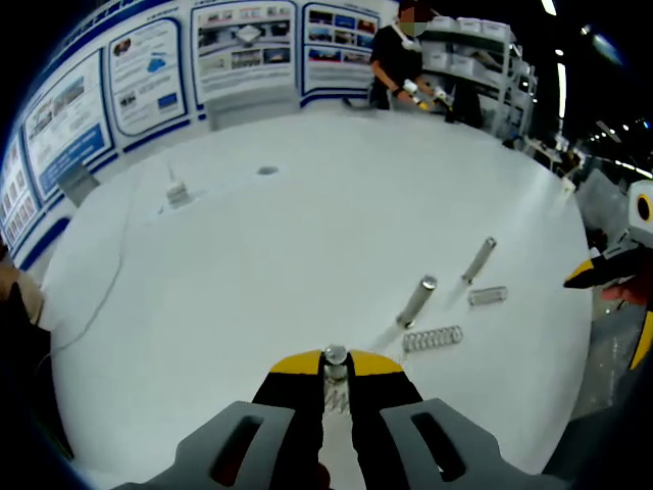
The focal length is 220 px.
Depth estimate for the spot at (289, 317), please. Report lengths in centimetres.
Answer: Estimated at 17 centimetres.
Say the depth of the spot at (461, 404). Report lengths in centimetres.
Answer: Around 11 centimetres.
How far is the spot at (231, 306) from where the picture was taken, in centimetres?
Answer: Close to 18 centimetres.
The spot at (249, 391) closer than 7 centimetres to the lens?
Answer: no
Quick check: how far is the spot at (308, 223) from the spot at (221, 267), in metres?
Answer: I get 0.12 metres.
